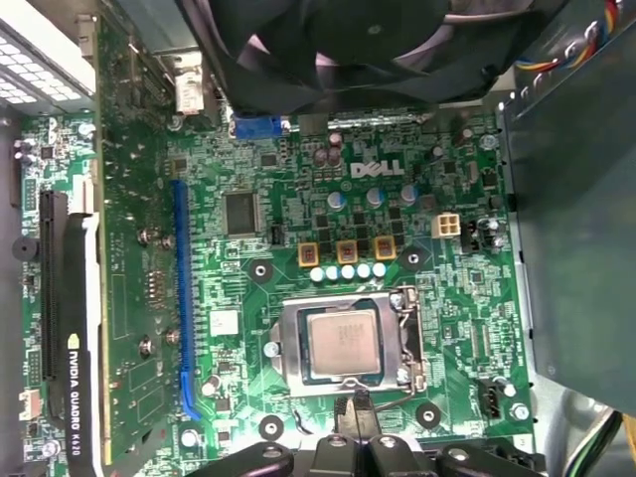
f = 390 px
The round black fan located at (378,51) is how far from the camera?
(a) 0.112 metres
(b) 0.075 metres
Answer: a
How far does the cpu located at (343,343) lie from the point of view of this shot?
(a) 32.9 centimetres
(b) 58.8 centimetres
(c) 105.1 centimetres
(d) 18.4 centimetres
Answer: d
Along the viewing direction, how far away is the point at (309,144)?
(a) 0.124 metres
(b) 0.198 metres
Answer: b
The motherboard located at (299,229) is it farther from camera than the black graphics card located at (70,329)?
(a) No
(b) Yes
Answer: b
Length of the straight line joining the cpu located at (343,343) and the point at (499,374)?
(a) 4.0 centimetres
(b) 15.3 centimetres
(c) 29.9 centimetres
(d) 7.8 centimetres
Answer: d
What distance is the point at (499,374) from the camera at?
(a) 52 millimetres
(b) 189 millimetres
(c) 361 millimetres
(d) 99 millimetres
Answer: b
